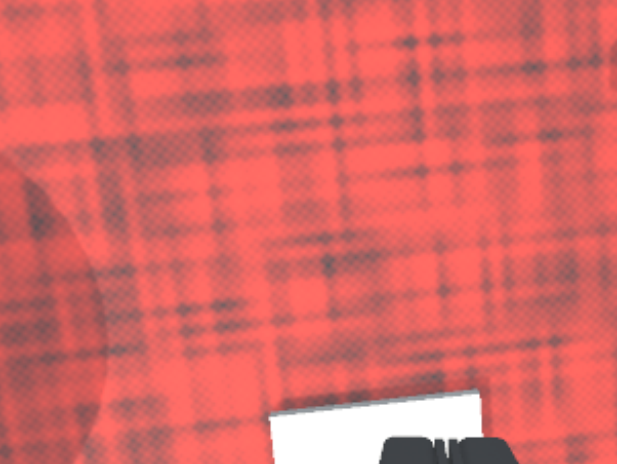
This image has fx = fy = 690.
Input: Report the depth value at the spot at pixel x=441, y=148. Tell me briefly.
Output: It's about 14.5 cm away.
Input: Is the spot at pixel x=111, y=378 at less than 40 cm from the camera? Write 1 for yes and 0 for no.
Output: 1
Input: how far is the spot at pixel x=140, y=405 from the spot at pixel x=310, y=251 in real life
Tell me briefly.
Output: I get 5.0 cm.
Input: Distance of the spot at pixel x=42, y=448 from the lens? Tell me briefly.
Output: That's 16.0 cm.
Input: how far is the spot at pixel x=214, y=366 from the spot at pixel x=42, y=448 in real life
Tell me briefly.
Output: ~4.1 cm
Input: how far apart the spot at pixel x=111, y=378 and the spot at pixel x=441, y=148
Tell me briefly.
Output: Approximately 8.7 cm.
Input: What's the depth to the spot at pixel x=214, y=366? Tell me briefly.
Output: Roughly 15.5 cm.
